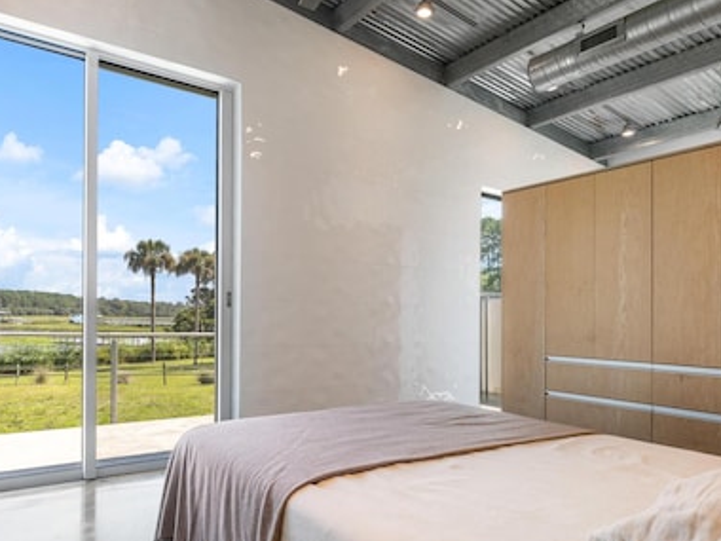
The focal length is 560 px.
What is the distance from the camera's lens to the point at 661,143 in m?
6.37

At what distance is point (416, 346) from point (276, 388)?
1489mm

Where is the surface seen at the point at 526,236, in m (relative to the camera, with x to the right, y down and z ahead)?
(1.13, -0.22, 3.89)

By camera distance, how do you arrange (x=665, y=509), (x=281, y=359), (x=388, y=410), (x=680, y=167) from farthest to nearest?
1. (x=281, y=359)
2. (x=680, y=167)
3. (x=388, y=410)
4. (x=665, y=509)

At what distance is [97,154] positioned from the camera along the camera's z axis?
3650 millimetres

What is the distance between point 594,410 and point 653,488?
6.46ft

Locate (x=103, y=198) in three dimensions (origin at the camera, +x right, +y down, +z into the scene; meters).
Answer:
(-1.71, -0.47, 3.67)

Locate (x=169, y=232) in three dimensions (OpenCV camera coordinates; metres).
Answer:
(-1.37, -0.26, 3.96)

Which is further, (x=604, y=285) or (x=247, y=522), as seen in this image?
(x=604, y=285)

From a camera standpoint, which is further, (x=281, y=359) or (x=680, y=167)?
(x=281, y=359)

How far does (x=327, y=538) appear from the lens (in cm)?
131

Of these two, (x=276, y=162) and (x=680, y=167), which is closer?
(x=680, y=167)

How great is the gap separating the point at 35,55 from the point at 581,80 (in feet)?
15.1

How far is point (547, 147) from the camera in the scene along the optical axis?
6361 mm

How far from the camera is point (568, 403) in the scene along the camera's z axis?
3.56 m

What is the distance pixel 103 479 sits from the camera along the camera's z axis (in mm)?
3476

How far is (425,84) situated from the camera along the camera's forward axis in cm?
530

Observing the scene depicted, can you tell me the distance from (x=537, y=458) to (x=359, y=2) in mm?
3609

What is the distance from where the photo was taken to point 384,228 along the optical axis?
4.89 meters

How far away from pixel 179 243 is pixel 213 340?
29.3 inches

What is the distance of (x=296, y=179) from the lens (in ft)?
14.3

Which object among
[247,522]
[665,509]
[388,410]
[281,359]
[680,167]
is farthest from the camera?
[281,359]

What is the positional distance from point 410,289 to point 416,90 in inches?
71.5
